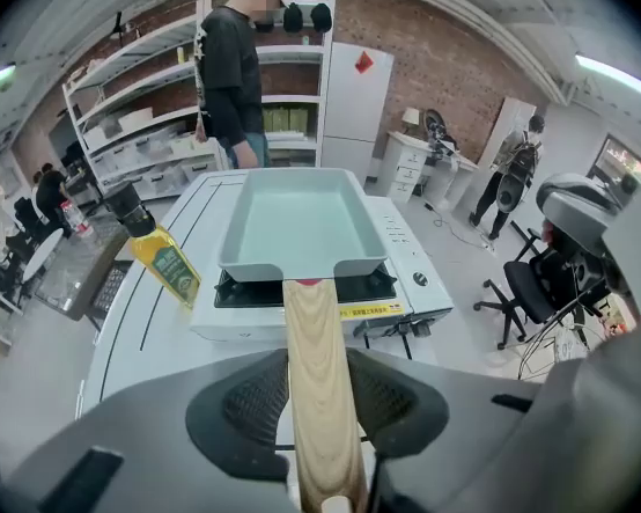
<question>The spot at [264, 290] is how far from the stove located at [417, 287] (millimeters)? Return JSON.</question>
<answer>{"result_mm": 194}</answer>
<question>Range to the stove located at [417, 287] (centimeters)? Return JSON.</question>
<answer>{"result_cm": 21.4}</answer>
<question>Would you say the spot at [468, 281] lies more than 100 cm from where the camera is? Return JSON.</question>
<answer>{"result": true}</answer>
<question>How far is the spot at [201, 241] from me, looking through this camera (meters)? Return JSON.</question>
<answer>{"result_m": 0.351}</answer>
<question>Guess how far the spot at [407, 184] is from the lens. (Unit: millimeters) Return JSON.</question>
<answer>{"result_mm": 2013}</answer>
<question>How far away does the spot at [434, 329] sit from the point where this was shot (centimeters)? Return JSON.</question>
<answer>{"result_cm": 108.2}</answer>
